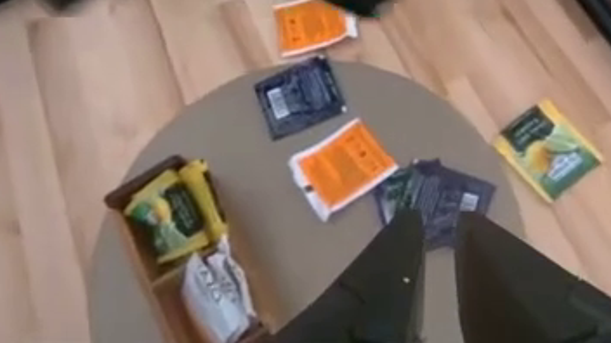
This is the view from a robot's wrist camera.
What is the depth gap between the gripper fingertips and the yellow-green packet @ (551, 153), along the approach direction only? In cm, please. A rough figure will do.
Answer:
36 cm.
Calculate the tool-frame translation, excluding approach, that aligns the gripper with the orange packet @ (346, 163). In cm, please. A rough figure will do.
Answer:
5 cm left, 14 cm down.
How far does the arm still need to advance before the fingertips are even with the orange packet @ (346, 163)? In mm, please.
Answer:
367 mm.
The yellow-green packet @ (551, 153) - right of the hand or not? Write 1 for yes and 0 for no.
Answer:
1
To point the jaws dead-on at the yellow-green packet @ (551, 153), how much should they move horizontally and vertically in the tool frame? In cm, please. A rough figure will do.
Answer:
13 cm right, 13 cm down.
